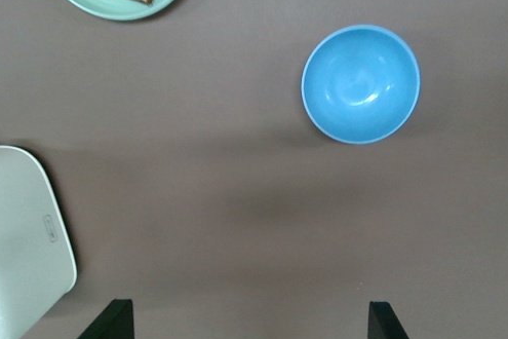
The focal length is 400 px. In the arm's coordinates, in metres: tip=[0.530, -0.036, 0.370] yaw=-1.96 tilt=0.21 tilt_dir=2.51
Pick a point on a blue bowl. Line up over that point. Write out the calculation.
Blue bowl: pixel (360, 75)
Where the gripper would land: (284, 125)
Offset right in the image ≈ 0.095 m
Offset up in the image ≈ 0.064 m
Image right, in the arm's axes = (cos(yaw), sin(yaw)) = (cos(-1.96), sin(-1.96)) = (-0.379, -0.925)
Image up, in the arm's axes = (-sin(yaw), cos(yaw)) = (0.925, -0.379)
Move = offset right × image right + offset up × image up = 0.095 × (-0.379, -0.925) + 0.064 × (0.925, -0.379) = (0.023, -0.112) m
Goal = tip + move = (0.530, -0.036) + (0.023, -0.112) = (0.553, -0.148) m
Length of the move = √(0.023² + (-0.112)²) = 0.114 m
Lined up already (within 0.02 m)? 0.114 ≥ 0.02, so no
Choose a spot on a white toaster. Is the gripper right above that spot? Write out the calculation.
White toaster: pixel (11, 267)
Where the gripper would land: (284, 125)
Offset right in the image ≈ -0.306 m
Offset up in the image ≈ -0.133 m
Image right, in the arm's axes = (cos(yaw), sin(yaw)) = (cos(-1.96), sin(-1.96)) = (-0.379, -0.925)
Image up, in the arm's axes = (-sin(yaw), cos(yaw)) = (0.925, -0.379)
Move = offset right × image right + offset up × image up = -0.306 × (-0.379, -0.925) + (-0.133) × (0.925, -0.379) = (-0.007, 0.333) m
Goal = tip + move = (0.530, -0.036) + (-0.007, 0.333) = (0.523, 0.297) m
Length of the move = √((-0.007)² + 0.333²) = 0.333 m
Lined up (within 0.02 m)? 0.333 ≥ 0.02, so no
